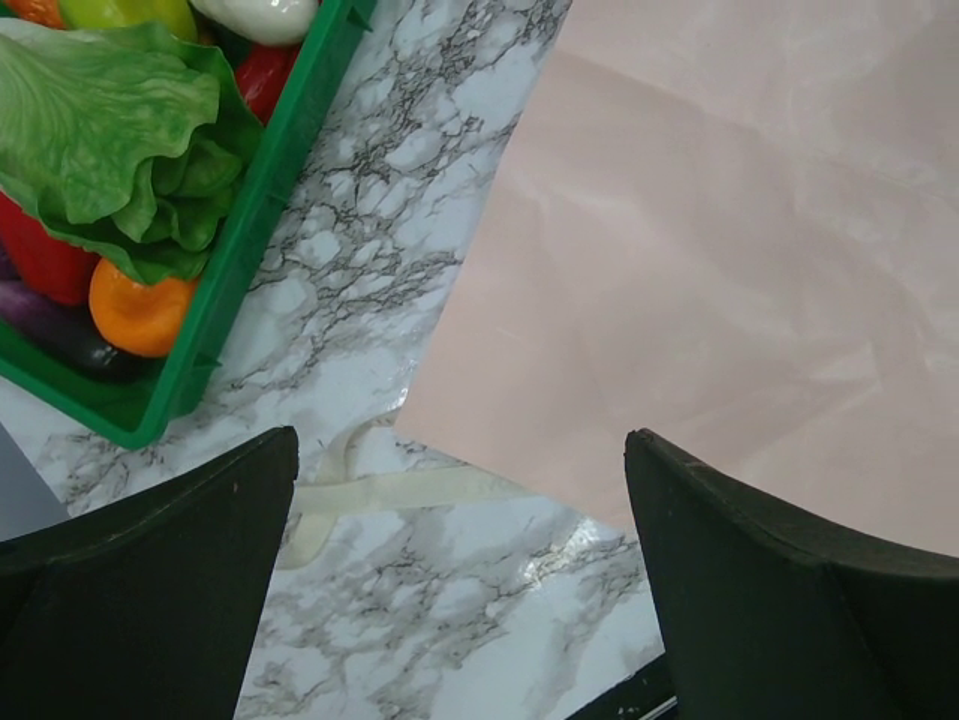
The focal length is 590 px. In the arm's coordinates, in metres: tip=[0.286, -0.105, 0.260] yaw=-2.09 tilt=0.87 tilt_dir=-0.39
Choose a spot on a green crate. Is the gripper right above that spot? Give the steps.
Green crate: at (135, 413)
Spot straight below the gripper: (531, 390)
Gap right in the picture ~ -0.267 m
Gap up in the picture ~ -0.015 m
Picture right, in the arm's axes = (cos(yaw), sin(yaw)) = (cos(-2.09), sin(-2.09)) = (-0.496, -0.868)
Picture up, in the arm's axes = (-sin(yaw), cos(yaw)) = (0.868, -0.496)
Move = gap right * picture right + gap up * picture up = -0.267 * (-0.496, -0.868) + (-0.015) * (0.868, -0.496) = (0.119, 0.239) m
Target = tip + move = (0.286, -0.105) + (0.119, 0.239) = (0.405, 0.134) m
Length of the move = sqrt(0.119**2 + 0.239**2) = 0.267 m
Lined up (within 0.02 m)? 0.267 >= 0.02, so no
